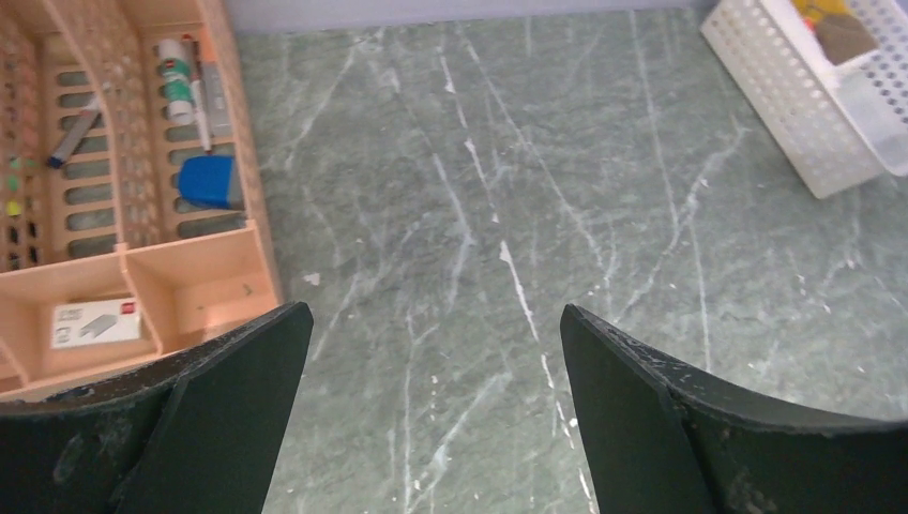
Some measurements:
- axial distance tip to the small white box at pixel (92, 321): 8.5 centimeters
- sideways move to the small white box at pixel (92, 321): 24.7 centimeters to the left
